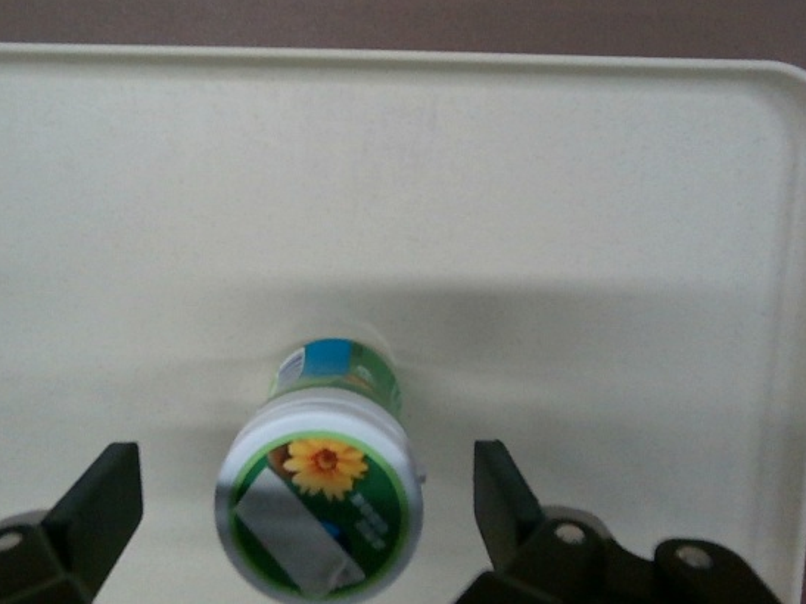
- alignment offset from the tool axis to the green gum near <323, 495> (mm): right: 4; down: 3
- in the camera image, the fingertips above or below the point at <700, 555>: above
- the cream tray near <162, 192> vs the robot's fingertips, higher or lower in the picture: higher
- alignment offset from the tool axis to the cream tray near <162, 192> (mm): left: 63; up: 67
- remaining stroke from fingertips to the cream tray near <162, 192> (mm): 77
